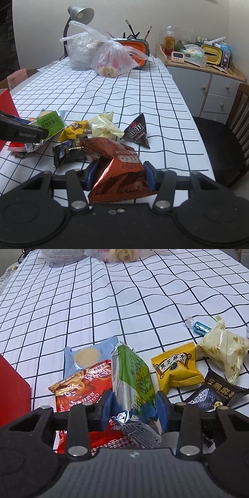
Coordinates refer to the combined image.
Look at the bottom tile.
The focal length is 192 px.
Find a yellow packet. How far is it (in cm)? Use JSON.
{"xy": [176, 369], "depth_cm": 20.0}
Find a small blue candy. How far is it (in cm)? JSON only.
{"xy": [200, 327], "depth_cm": 25.9}
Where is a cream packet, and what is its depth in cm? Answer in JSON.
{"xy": [225, 347], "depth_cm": 19.1}
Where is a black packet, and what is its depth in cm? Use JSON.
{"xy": [215, 390], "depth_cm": 17.4}
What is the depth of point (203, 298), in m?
0.314
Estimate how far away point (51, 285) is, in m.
0.455
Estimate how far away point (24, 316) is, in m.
0.382
